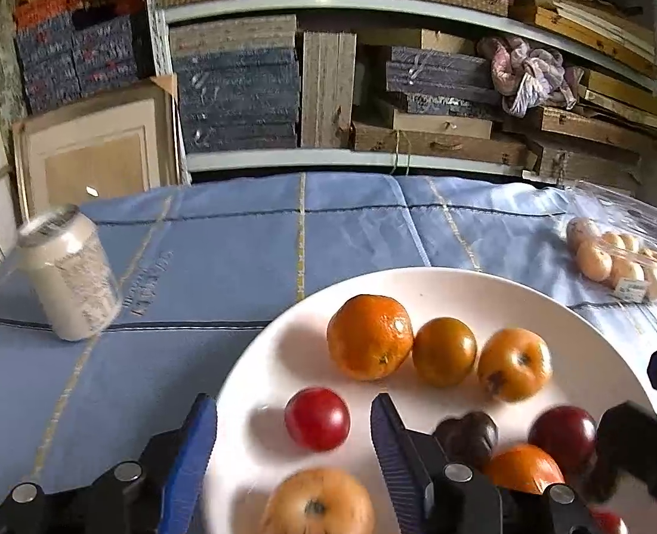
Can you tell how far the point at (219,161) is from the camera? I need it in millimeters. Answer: It's roughly 1155 millimeters from the lens.
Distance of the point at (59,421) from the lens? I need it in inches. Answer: About 7 inches.
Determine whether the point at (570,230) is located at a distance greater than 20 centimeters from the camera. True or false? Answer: true
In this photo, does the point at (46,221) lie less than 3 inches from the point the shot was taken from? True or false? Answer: false
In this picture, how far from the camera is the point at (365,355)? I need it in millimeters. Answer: I'd say 184 millimeters.
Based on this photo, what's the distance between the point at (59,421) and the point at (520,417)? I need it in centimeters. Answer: 29 centimeters or so.
